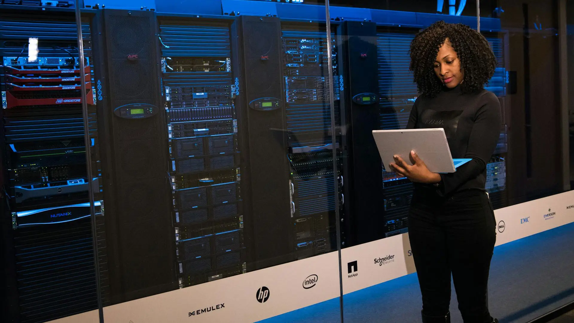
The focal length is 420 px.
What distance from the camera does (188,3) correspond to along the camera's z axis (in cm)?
202

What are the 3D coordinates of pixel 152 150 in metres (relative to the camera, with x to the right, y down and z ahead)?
(-0.62, -0.05, 1.95)

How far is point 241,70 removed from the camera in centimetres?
215

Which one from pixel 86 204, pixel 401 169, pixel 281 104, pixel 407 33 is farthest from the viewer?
pixel 407 33

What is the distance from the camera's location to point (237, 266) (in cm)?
219

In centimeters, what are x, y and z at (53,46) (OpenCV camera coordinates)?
(-98, -48, 177)

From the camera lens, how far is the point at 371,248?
2.45 metres

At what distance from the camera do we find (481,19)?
10.4 ft

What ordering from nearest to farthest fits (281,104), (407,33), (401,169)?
(401,169), (281,104), (407,33)

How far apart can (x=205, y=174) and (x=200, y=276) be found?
0.51 metres

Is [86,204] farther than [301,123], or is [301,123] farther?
[301,123]

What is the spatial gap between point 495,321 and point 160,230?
4.84ft

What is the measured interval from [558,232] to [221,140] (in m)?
3.31

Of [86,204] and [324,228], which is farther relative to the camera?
[324,228]

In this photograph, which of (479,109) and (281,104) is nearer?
(479,109)

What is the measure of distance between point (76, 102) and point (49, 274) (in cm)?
74

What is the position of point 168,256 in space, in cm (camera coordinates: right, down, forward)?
(-56, 45, 201)

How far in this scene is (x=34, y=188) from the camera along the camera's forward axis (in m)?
1.74

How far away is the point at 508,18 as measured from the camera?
333 centimetres

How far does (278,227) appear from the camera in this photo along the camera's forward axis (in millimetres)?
2299

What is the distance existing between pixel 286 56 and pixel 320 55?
22 centimetres

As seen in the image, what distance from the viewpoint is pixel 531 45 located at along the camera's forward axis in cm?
355

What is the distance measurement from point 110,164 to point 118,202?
0.59ft
